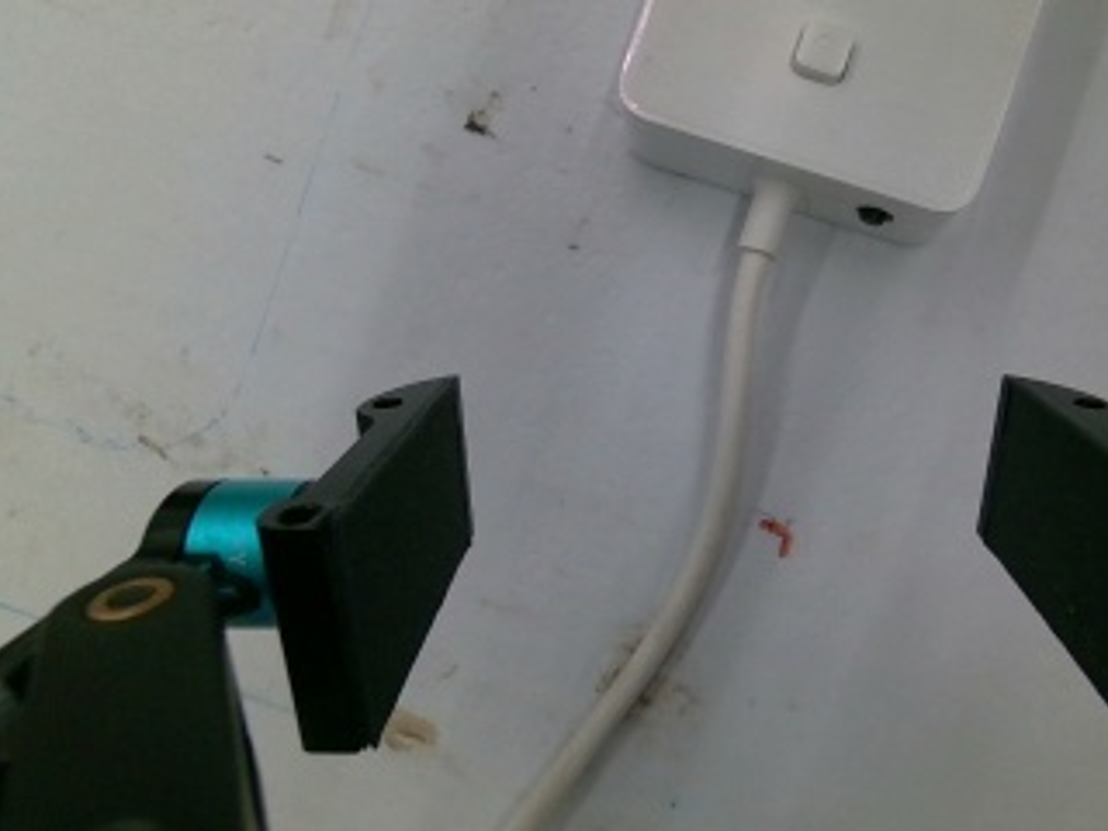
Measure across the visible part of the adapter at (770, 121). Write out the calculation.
True span ~ 8.3 cm
Edges: (631, 121), (1002, 121)
Apparent span = 1002 - 631 = 371 px
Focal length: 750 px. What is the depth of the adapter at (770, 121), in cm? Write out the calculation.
Depth = focal length * true span / apparent span = 750 * 8.3 / 371 = 16.8 cm
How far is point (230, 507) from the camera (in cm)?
8.2
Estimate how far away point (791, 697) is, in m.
0.197
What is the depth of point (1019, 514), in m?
0.106
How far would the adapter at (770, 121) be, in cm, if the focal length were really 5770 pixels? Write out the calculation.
Depth = focal length * true span / apparent span = 5770 * 8.3 / 371 = 129.1 cm
